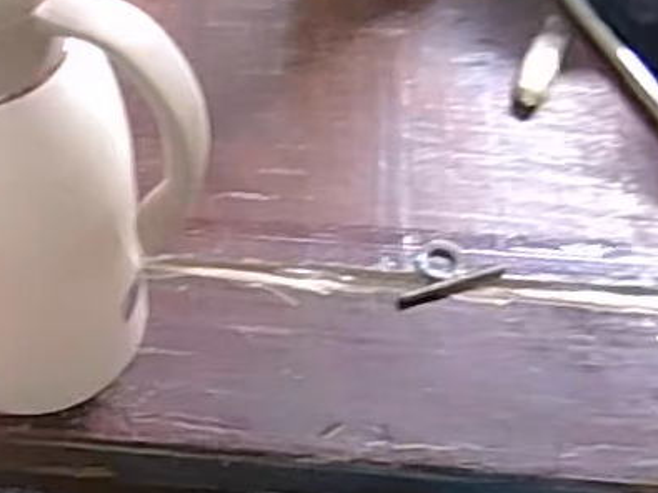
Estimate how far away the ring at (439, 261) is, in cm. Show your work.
Edges: (413, 261), (460, 261)
Actual size ≈ 3.0 cm
Apparent size = 460 - 413 = 47 px
Focal length ≈ 950 px
Depth = focal length * actual size / apparent size = 950 * 3.0 / 47 = 60.6 cm
